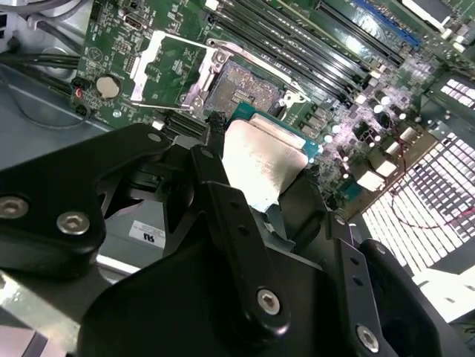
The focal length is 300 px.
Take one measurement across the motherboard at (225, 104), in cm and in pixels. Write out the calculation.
Actual size: about 32.9 cm
Endpoints: (73, 104), (418, 104)
Apparent size = 418 - 73 = 345 px
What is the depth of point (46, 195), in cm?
6.3
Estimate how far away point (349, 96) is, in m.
0.263
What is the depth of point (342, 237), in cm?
10.8
